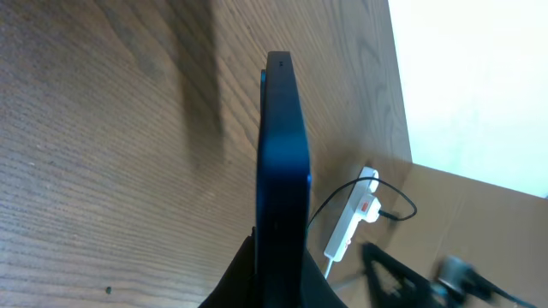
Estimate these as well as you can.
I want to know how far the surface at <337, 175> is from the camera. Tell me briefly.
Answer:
Roughly 50.5 cm from the viewpoint.
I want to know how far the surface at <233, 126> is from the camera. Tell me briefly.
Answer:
Roughly 27.4 cm from the viewpoint.
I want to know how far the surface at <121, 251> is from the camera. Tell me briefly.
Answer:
Roughly 22.0 cm from the viewpoint.
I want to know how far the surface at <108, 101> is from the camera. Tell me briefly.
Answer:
Roughly 18.3 cm from the viewpoint.
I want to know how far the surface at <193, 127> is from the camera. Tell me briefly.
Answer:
Roughly 23.9 cm from the viewpoint.
